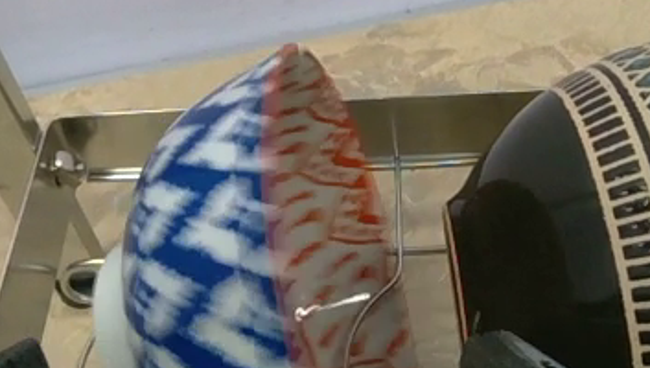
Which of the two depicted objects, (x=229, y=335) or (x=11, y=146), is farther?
(x=11, y=146)

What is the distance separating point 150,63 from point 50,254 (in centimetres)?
18.7

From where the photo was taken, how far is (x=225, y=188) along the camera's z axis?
0.140m

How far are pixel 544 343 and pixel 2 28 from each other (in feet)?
1.093

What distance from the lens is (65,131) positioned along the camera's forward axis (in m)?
0.257

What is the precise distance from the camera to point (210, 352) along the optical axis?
0.137 metres

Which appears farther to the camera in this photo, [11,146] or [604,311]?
[11,146]

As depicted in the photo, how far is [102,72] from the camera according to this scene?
41.6 centimetres

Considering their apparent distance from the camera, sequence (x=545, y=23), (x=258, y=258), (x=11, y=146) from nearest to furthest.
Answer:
(x=258, y=258), (x=11, y=146), (x=545, y=23)

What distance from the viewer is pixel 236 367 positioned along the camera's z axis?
13.5cm

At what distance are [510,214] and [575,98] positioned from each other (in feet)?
0.089

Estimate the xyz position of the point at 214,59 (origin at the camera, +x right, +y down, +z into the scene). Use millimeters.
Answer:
(-56, -62, 402)

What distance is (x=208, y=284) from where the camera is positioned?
0.450ft

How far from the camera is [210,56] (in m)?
0.420

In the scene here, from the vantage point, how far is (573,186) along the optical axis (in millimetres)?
147

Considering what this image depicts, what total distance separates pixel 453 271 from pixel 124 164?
5.42 inches

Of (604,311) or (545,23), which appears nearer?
(604,311)

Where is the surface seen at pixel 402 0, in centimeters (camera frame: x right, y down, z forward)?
(4.1, -9.8, 42.9)

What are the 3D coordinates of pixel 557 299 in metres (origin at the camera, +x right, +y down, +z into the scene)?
(0.042, 0.021, 0.145)

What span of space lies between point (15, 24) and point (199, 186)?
11.50 inches

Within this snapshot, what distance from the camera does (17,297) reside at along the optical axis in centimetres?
22.3

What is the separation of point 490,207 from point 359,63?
0.731ft

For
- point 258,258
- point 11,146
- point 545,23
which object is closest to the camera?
point 258,258
